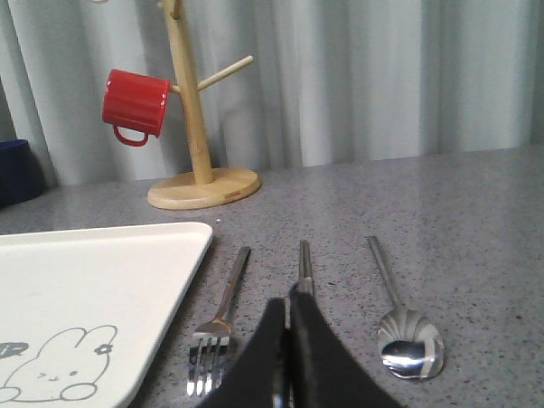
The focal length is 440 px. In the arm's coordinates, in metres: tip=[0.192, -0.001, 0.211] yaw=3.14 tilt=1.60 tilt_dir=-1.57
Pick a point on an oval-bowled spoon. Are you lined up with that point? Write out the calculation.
Oval-bowled spoon: at (410, 346)
Going straight down, the gripper lands: below the picture
Gap right in the picture ~ 0.058 m
Gap up in the picture ~ 0.117 m
Picture right, in the arm's axes = (cos(yaw), sin(yaw)) = (cos(3.14), sin(3.14)) = (-1.000, 0.002)
Picture up, in the arm's axes = (-sin(yaw), cos(yaw)) = (-0.002, -1.000)
Move = gap right * picture right + gap up * picture up = 0.058 * (-1.000, 0.002) + 0.117 * (-0.002, -1.000) = (-0.058, -0.117) m
Target = tip + move = (0.192, -0.001) + (-0.058, -0.117) = (0.134, -0.118) m
Distance to move = sqrt((-0.058)**2 + (-0.117)**2) = 0.131 m
Lined up (within 0.02 m)? 0.131 >= 0.02, so no
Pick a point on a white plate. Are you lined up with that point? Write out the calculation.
White plate: at (89, 298)
Going straight down, the gripper lands: below the picture
Gap right in the picture ~ -0.169 m
Gap up in the picture ~ 0.212 m
Picture right, in the arm's axes = (cos(yaw), sin(yaw)) = (cos(3.14), sin(3.14)) = (-1.000, 0.002)
Picture up, in the arm's axes = (-sin(yaw), cos(yaw)) = (-0.002, -1.000)
Move = gap right * picture right + gap up * picture up = -0.169 * (-1.000, 0.002) + 0.212 * (-0.002, -1.000) = (0.169, -0.212) m
Target = tip + move = (0.192, -0.001) + (0.169, -0.212) = (0.361, -0.213) m
Distance to move = sqrt(0.169**2 + (-0.212)**2) = 0.271 m
Lined up (within 0.02 m)? 0.271 >= 0.02, so no
